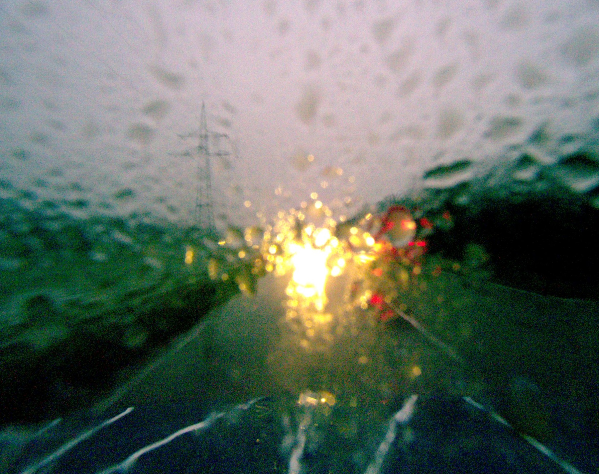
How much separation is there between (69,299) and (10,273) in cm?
2339

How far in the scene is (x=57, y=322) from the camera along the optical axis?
1199 cm

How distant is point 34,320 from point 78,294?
6316 mm

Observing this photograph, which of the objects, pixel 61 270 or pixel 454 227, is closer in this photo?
pixel 454 227

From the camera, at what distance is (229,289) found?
1078cm

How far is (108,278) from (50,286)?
468 cm

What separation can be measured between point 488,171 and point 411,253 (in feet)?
35.5

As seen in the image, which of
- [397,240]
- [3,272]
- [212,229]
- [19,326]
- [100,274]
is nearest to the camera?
[397,240]

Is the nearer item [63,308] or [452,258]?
[63,308]

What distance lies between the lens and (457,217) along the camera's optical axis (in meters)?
21.3

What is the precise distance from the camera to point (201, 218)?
6858 centimetres

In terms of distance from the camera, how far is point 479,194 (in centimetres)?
1885

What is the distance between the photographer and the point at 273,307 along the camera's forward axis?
7.52 metres

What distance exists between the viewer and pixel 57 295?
1925cm

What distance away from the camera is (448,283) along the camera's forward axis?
1052cm

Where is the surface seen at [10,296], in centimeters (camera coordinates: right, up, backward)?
(-1727, -358, -1907)

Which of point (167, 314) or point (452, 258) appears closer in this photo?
point (167, 314)

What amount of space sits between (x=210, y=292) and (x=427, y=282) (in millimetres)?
7625

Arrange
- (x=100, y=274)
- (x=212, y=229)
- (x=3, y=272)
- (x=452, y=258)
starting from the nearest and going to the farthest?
(x=452, y=258) → (x=100, y=274) → (x=3, y=272) → (x=212, y=229)

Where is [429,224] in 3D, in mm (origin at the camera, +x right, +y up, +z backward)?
(4876, 437, -11074)

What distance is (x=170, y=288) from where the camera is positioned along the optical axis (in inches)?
784

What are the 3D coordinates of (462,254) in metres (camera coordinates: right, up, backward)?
(10.86, -1.17, -19.67)

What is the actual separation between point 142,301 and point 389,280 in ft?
39.8
